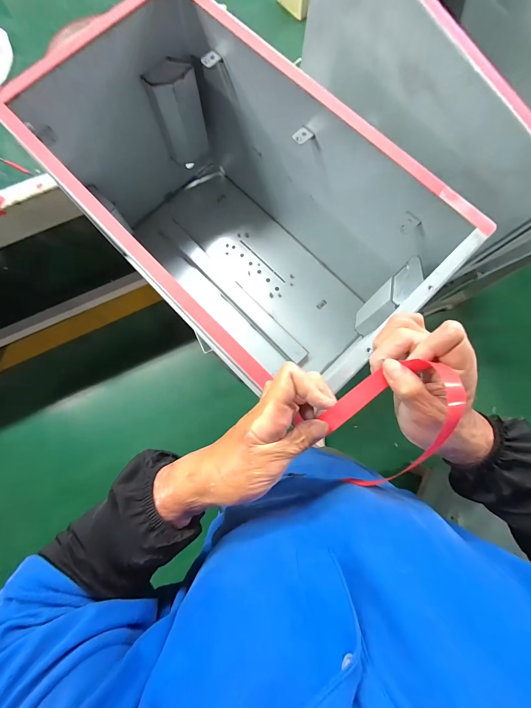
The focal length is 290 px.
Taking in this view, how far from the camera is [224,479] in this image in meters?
0.215

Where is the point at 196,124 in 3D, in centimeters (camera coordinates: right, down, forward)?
(-12.5, -40.9, 50.8)

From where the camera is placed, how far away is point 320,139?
401 mm

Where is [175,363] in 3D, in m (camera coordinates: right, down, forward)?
(-0.439, 0.042, 1.373)

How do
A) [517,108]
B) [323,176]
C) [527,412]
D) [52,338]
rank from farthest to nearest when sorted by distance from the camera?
[527,412]
[52,338]
[323,176]
[517,108]

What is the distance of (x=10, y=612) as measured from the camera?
0.216 m

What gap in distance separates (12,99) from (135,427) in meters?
1.315

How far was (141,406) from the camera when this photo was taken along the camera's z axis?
1398mm

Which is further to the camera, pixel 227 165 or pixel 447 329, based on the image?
pixel 227 165

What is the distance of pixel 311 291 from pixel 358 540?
49.4cm

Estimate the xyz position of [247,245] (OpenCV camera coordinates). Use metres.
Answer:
(-0.044, -0.242, 0.642)

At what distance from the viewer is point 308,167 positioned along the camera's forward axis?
0.454m

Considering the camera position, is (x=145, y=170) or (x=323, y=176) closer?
(x=323, y=176)

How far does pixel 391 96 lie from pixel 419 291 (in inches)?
14.00

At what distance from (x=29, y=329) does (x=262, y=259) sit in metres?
1.289

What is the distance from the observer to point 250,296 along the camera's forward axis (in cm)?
61.8

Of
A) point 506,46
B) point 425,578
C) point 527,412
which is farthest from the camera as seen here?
point 527,412

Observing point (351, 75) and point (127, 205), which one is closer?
point (351, 75)

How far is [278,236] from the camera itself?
2.108ft

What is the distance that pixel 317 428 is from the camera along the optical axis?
0.745ft

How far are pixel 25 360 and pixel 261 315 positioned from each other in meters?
1.340

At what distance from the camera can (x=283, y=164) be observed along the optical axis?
0.490m

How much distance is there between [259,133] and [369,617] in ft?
2.019
